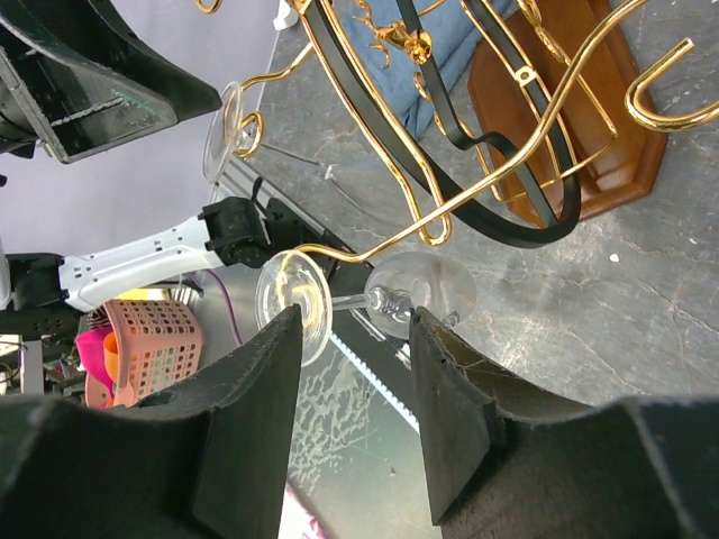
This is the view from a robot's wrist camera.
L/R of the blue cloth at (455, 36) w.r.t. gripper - Right
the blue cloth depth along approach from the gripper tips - 39.3 centimetres
